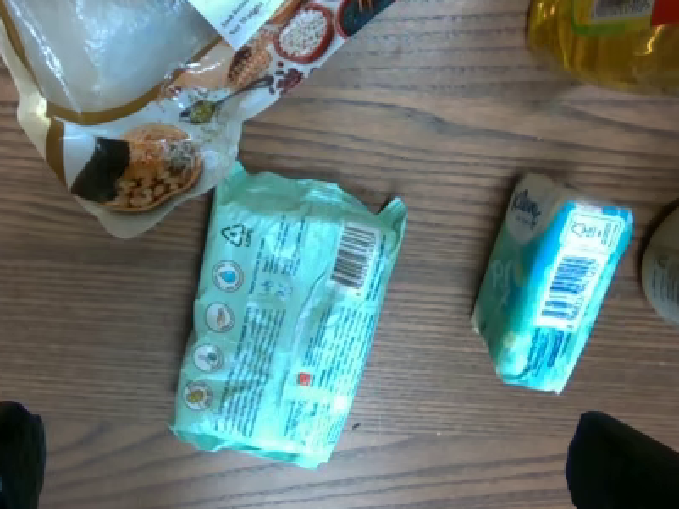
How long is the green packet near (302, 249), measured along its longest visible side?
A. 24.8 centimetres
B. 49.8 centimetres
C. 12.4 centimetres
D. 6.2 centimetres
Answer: C
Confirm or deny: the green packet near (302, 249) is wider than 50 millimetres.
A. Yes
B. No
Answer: A
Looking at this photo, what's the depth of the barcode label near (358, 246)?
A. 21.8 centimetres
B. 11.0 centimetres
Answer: A
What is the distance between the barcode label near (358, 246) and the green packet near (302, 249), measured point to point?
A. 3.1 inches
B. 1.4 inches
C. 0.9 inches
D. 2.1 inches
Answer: C
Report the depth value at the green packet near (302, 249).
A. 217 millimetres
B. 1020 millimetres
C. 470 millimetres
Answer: A
